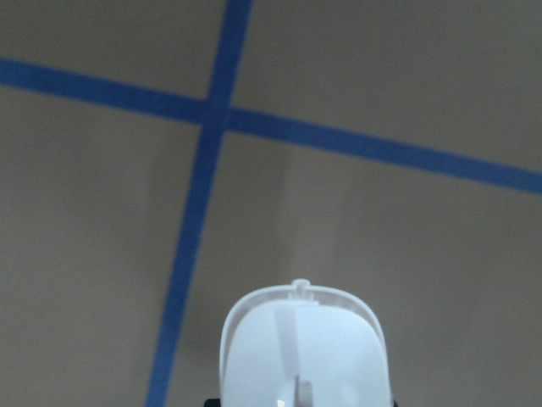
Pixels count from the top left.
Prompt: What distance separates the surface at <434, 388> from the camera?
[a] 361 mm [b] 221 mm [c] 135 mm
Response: b

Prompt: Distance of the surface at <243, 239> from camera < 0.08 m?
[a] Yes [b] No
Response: b

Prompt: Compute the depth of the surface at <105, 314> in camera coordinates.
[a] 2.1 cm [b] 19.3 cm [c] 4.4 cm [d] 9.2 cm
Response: b

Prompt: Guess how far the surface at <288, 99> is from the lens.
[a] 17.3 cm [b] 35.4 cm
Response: a

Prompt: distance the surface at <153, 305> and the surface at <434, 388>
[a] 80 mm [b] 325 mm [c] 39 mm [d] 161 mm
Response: d

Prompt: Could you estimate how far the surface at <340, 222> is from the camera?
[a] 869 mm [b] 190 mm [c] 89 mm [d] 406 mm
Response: b

